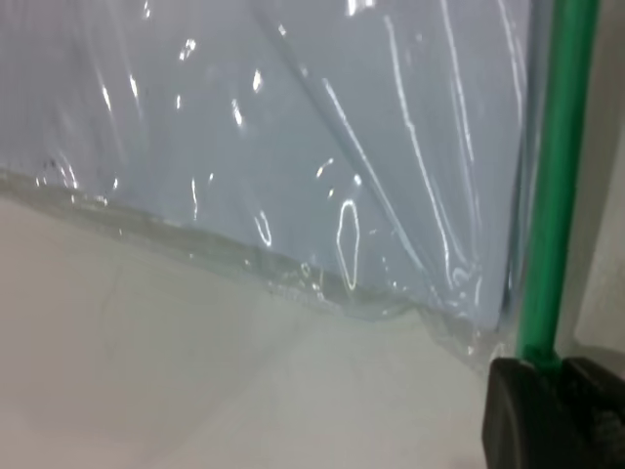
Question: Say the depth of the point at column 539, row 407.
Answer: ~10.3 centimetres

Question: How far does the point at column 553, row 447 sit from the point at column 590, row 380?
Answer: ~2.8 centimetres

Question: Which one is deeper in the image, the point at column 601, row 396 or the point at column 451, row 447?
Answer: the point at column 451, row 447

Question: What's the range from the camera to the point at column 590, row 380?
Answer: ~11.3 centimetres

